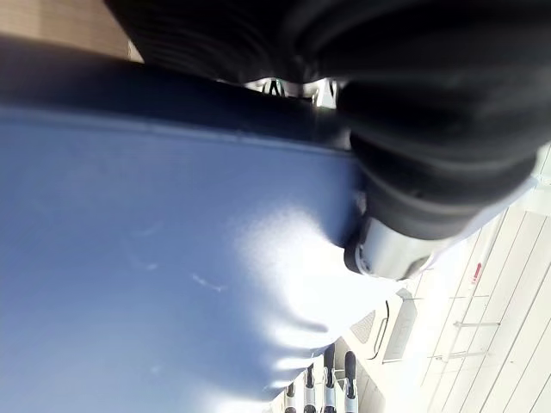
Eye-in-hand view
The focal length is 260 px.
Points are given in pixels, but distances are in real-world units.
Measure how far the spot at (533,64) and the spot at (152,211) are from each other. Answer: approximately 80mm
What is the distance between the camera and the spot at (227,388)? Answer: approximately 169mm
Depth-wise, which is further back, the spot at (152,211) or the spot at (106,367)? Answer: the spot at (106,367)
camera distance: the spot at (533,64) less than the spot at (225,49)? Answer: yep
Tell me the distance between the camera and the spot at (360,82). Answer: approximately 61mm
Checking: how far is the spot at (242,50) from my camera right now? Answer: approximately 74mm
